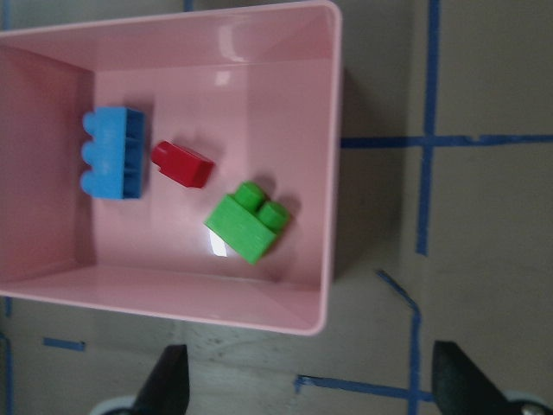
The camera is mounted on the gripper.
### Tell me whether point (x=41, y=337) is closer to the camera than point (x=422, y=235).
No

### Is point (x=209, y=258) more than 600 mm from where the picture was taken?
No

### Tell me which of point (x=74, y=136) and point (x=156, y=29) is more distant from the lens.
Point (x=74, y=136)

